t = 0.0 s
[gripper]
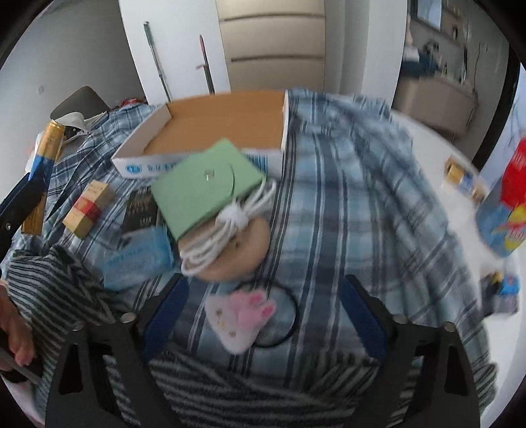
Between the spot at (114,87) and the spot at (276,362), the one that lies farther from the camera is the spot at (114,87).
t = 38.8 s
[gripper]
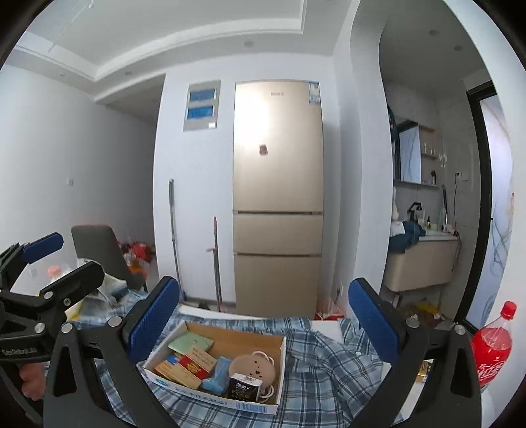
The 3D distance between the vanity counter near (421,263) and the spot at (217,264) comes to 59.6 inches.
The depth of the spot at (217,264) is 55.5 inches.
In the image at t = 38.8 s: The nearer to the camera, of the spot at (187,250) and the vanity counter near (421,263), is the vanity counter near (421,263).
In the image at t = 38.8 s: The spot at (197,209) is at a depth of 67.2 inches.
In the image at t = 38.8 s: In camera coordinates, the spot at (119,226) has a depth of 103.2 inches.
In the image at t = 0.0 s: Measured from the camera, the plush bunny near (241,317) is 4.8 inches away.
